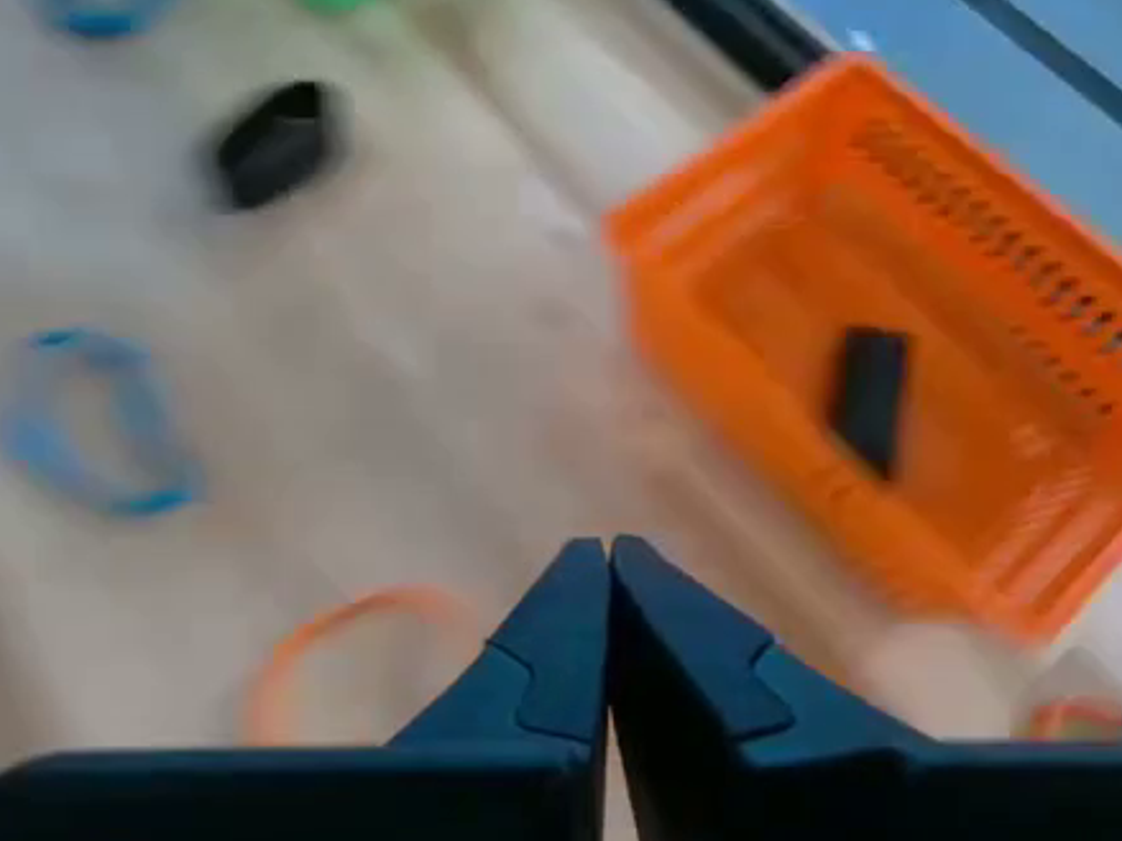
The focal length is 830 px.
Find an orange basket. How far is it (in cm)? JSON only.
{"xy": [844, 221], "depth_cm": 29.2}
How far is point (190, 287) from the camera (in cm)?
28.2
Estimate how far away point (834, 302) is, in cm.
28.7
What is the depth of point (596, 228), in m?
0.298
